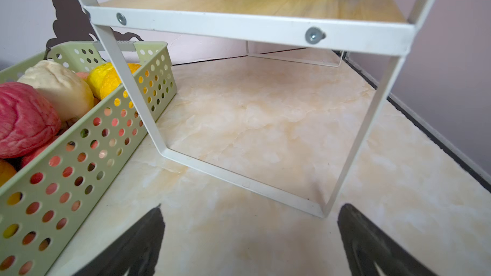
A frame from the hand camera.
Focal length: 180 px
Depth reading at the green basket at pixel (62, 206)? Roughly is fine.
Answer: about 16 cm
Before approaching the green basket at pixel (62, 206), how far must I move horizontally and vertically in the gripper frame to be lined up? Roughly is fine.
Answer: 16 cm to the left / 5 cm down
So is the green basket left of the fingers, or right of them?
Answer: left
